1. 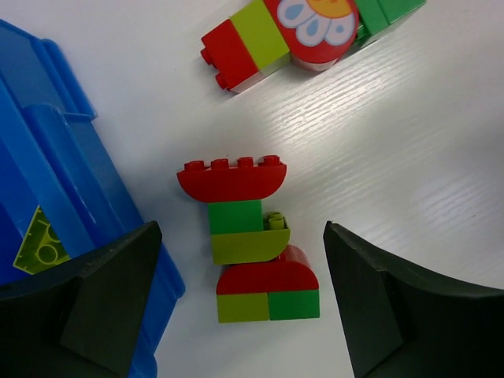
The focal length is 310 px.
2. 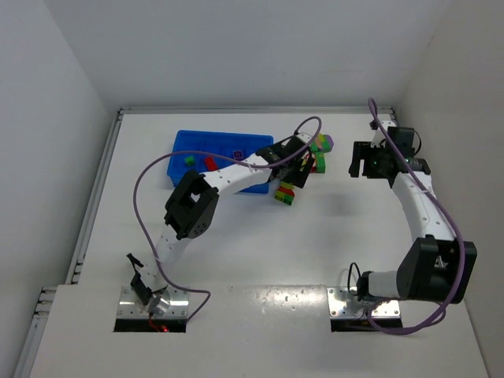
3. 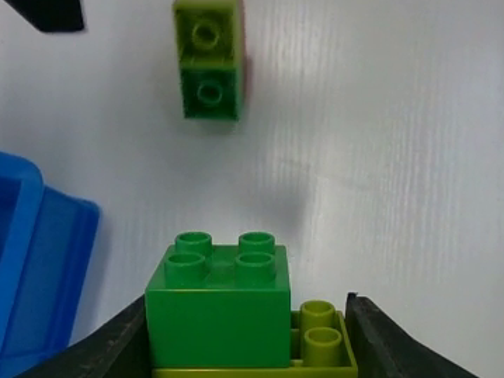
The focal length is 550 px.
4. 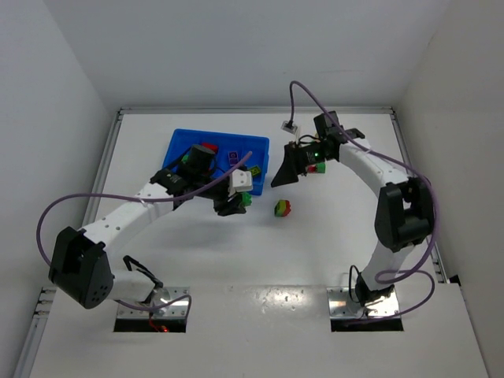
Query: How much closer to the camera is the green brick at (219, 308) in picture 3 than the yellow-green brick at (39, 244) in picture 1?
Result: 6.6 centimetres
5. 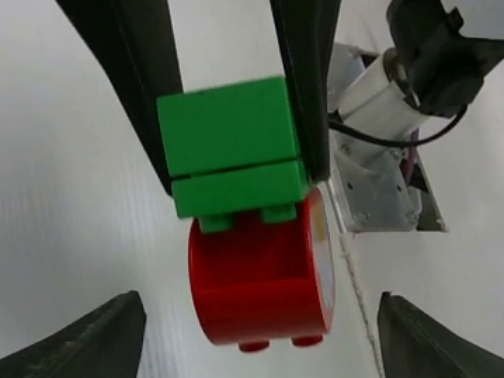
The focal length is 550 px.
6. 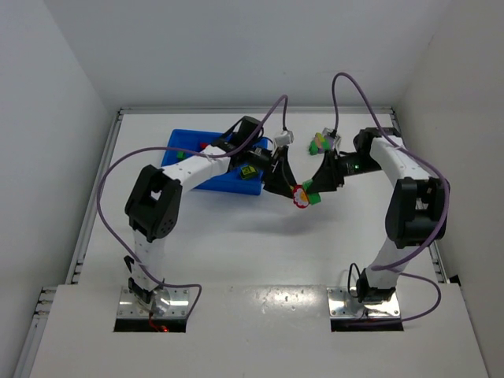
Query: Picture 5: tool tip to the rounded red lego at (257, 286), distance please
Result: roughly 1.2 centimetres
